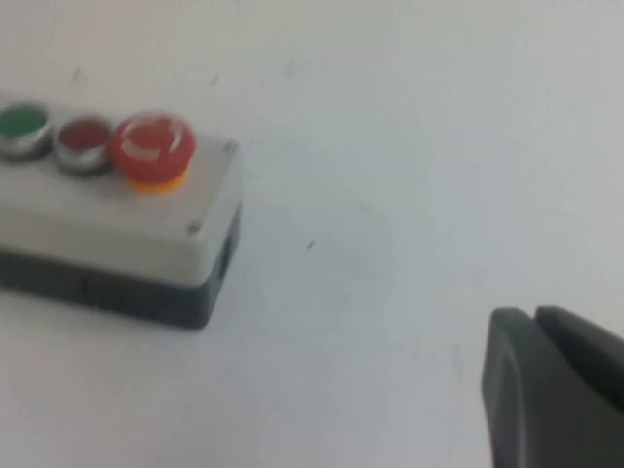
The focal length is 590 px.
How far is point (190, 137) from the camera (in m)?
0.28
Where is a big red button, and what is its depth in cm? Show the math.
Position in the image: (151, 146)
Edge pixels: (110, 152), (195, 146)
Span in the image = √((195 - 110)² + (152 - 146)²) = 85 px
Physical span ≈ 3.8 cm
Depth = focal length × physical span / span in the image = 590 × 3.8 / 85 = 26.4 cm
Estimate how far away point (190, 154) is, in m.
0.28
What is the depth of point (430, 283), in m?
0.35
